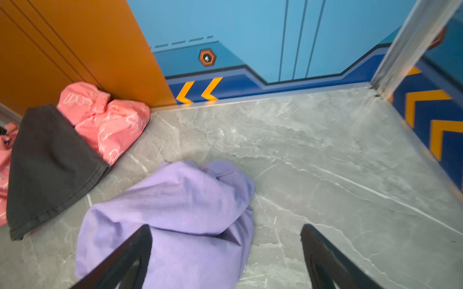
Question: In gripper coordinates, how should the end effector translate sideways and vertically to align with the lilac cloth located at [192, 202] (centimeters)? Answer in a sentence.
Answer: In the end effector's frame, pointing the fingers straight at the lilac cloth located at [192, 202] calls for a shift of 5.0cm left and 10.4cm down.

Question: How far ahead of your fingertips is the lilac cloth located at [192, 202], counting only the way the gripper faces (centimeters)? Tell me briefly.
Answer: Around 12.1cm forward.

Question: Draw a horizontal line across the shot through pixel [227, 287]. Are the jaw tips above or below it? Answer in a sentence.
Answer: In the shot, the jaw tips are above pixel [227, 287].

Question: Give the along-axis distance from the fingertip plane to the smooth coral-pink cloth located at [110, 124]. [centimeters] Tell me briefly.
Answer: 30.3cm or so.

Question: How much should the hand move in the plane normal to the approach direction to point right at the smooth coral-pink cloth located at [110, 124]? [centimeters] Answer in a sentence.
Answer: To center the smooth coral-pink cloth located at [110, 124] on the tool axis, the gripper moves 27.3cm left and 5.8cm down.

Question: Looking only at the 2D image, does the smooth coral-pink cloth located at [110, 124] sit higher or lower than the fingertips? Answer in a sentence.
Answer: The smooth coral-pink cloth located at [110, 124] is higher in the 2D image.

